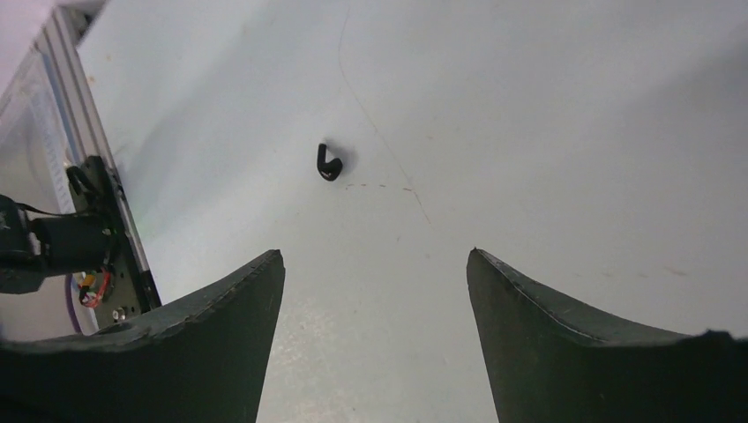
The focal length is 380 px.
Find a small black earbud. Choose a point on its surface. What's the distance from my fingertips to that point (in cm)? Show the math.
Where the fingertips would meet: at (375, 256), depth ≈ 14.9 cm
Small black earbud: at (331, 167), depth ≈ 27.9 cm
Ahead = object depth − fingertip depth = 27.9 − 14.9 = 13.0 cm
Right of the fingertips ≈ -3.3 cm
Down from the fingertips ≈ -5.0 cm
Straight-line distance = √(ahead² + right² + down²) = √(13.0² + (-3.3)² + (-5.0)²) = 14.3 cm
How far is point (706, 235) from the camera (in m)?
0.19
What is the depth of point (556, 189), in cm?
22.0
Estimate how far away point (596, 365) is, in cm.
6.3
